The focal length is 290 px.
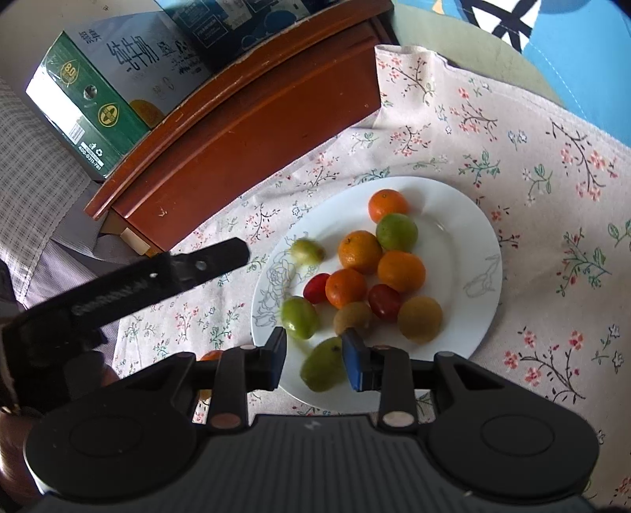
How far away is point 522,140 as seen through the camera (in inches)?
6.26

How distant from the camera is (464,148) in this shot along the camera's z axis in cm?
24.0

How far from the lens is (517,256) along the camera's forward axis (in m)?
0.169

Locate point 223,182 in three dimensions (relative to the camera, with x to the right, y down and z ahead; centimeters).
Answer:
(-11.9, -11.2, 37.7)

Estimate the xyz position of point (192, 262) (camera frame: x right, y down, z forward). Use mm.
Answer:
(-57, -1, 134)

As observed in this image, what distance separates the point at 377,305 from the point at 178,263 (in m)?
0.124

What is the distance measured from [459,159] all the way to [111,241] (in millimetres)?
655

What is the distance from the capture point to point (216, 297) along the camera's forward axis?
0.319m

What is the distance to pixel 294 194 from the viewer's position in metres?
0.332

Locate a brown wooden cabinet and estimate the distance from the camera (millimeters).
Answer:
(256, 118), 319 millimeters

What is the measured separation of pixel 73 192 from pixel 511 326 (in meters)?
0.792

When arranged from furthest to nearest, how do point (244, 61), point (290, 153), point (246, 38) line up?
1. point (246, 38)
2. point (290, 153)
3. point (244, 61)

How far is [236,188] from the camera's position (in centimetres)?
38.7

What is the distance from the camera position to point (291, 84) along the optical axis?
29.4 cm

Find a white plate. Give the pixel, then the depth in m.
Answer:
(465,245), 0.187 m

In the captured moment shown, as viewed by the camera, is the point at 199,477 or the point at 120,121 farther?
the point at 120,121

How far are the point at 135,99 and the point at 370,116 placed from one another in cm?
29.7

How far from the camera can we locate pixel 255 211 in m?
0.356

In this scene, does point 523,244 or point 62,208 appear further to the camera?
point 62,208

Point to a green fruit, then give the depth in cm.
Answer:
(307, 251), 25.5 cm
